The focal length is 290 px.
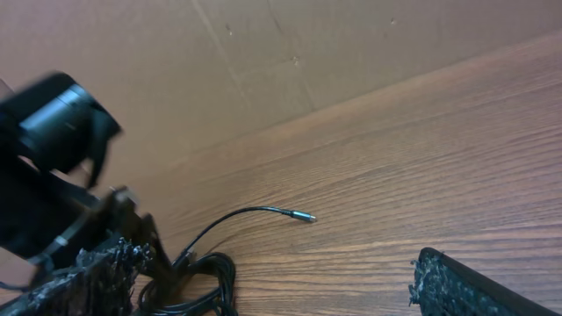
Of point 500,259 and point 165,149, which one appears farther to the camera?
point 165,149

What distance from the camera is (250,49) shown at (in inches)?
23.47

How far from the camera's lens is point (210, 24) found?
23.09 inches

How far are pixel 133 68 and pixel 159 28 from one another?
0.13 metres

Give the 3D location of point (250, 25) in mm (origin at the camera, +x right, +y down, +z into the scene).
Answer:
(-56, -263, 568)

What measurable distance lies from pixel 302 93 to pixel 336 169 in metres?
0.26

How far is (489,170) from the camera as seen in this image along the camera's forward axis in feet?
0.96

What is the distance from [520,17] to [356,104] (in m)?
0.29

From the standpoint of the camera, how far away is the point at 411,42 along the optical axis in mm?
515

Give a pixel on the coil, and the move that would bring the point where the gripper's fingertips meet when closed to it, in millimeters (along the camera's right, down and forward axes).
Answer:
(206, 281), offset (-89, 120, 258)

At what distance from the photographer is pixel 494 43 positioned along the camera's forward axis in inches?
19.07

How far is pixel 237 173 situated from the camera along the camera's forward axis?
55.9 cm

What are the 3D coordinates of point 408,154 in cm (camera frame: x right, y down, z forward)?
(17.0, -0.2, 37.2)

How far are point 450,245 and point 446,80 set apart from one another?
33.9 cm

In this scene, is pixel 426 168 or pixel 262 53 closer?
pixel 426 168

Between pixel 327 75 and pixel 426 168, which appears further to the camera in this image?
pixel 327 75

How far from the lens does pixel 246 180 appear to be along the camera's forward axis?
1.700 feet

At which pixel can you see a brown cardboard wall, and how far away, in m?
(264,61), 0.603 m

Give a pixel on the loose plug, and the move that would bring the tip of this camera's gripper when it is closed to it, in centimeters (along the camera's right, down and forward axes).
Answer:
(303, 216), offset (3.1, 4.1, 26.7)

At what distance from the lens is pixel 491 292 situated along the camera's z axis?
6.3 centimetres
